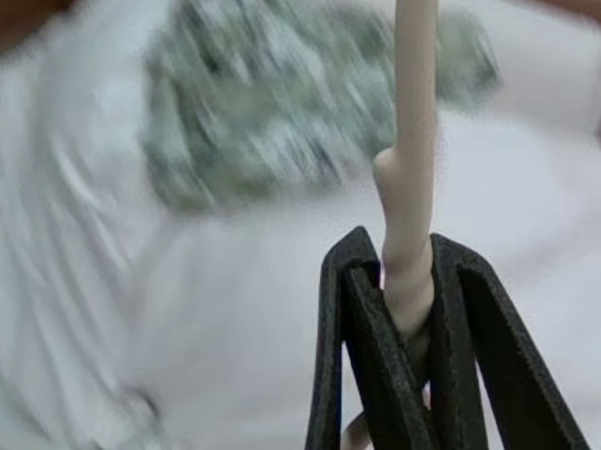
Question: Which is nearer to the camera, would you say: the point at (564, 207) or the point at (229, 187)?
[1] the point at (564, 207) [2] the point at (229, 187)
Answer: 2

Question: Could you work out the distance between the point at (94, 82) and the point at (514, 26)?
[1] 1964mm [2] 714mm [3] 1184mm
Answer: 2

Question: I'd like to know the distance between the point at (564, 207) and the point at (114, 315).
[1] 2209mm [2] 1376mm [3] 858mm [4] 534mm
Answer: 4

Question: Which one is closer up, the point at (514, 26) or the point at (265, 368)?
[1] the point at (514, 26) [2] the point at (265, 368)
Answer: 2

